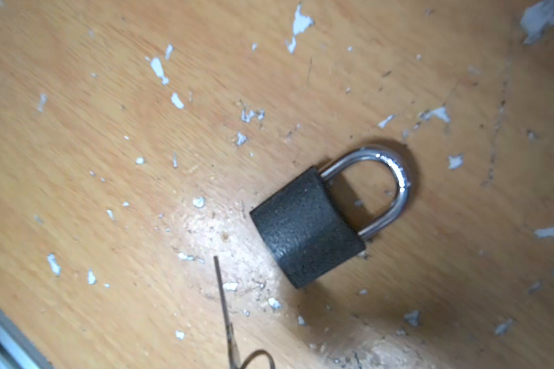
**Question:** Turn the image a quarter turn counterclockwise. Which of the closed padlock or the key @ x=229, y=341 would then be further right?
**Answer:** the key

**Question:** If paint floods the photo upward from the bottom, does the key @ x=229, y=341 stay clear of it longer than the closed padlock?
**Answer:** no

